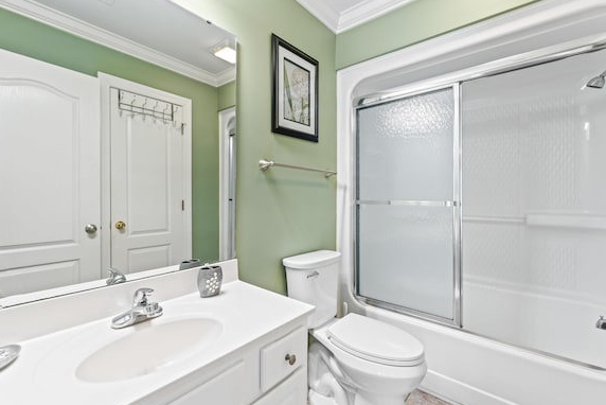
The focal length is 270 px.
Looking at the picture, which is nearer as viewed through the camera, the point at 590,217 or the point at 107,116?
the point at 107,116

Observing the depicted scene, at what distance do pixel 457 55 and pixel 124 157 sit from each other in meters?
1.83

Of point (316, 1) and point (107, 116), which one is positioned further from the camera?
point (316, 1)

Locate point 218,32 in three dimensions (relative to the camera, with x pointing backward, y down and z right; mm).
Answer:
(-1233, -774, -387)

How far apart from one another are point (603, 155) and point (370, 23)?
1.69 meters

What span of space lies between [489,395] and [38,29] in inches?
96.5

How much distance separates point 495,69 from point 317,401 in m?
2.10

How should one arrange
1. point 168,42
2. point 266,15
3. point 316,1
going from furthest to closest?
point 316,1 → point 266,15 → point 168,42

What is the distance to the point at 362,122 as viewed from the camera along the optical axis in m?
2.05

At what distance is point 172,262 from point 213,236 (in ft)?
0.68

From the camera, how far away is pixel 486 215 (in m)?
2.25

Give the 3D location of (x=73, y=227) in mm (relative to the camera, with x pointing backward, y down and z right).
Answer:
(-846, 80, -736)

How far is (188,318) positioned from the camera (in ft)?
3.09

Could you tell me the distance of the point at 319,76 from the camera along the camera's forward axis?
1.86 m

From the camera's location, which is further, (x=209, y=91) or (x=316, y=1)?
(x=316, y=1)

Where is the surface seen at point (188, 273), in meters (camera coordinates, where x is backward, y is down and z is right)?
(-1.14, 0.30, -0.49)

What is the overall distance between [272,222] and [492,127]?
189cm

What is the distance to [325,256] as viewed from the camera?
1.70 m

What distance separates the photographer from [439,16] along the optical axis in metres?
1.61

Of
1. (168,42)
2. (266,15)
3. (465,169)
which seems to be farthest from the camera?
(465,169)

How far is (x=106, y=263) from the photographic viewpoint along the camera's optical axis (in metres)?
0.92

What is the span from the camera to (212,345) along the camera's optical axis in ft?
2.44

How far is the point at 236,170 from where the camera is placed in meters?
1.32
